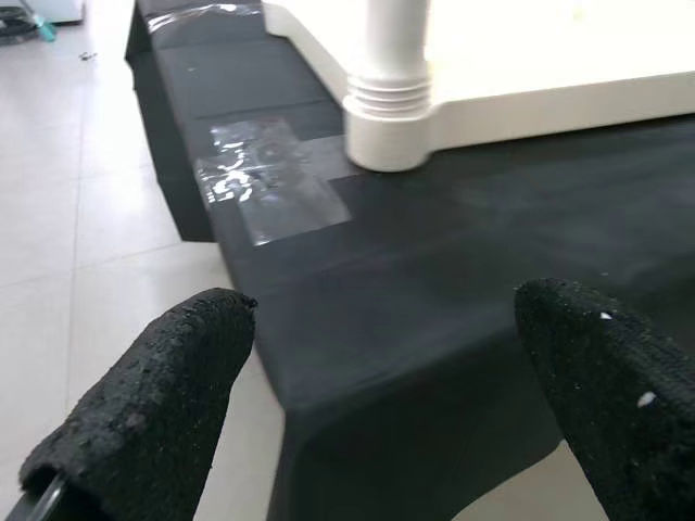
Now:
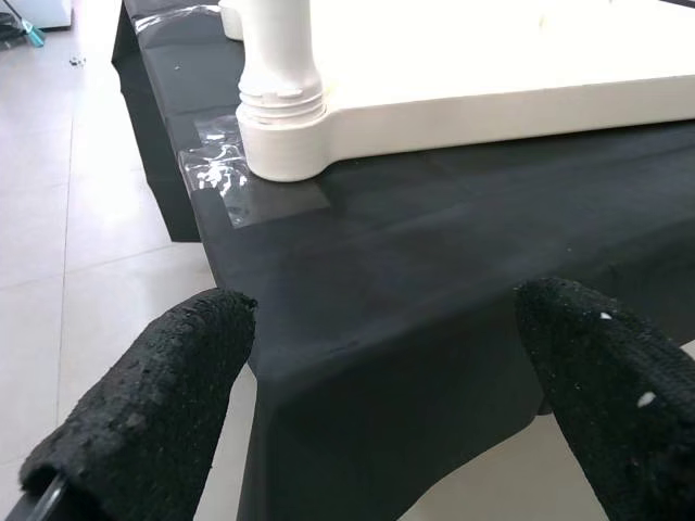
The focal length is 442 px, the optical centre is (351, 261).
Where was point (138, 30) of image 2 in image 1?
[152, 30]
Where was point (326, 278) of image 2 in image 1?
[352, 299]
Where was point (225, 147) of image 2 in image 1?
[243, 155]
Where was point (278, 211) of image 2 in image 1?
[301, 225]
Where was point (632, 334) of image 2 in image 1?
on the gripper
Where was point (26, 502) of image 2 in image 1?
on the gripper
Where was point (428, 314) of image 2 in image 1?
[461, 341]
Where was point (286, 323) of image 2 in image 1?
[312, 349]
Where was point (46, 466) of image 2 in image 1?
on the gripper
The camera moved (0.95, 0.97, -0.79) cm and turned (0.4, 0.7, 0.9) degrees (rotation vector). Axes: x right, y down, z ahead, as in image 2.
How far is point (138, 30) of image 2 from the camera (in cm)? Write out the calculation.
Same point in image 1: (152, 30)
Lens distortion: small
With the camera's turn undone = (152, 30) rotated by (-0.4, -0.7, -0.9) degrees = (143, 36)
Disparity in y = 36 − 30 = 6 px, too small to triangulate
Depth ≈ 50.0 cm
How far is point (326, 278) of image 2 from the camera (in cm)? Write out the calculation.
Same point in image 1: (352, 299)
Lens distortion: small
With the camera's turn undone = (352, 299) rotated by (-0.4, -0.7, -0.9) degrees = (347, 302)
Disparity in y = 302 − 278 = 24 px
Pixels from centre = 302 − 261 = 41 px
Depth = (focal length × move down − pixels from centre × move ahead) / disparity = (442 × 0.97 − 41 × (-0.79)) / 24 = (428.74 − (-32.39)) / 24 = 461.13 / 24 = 19.2 cm
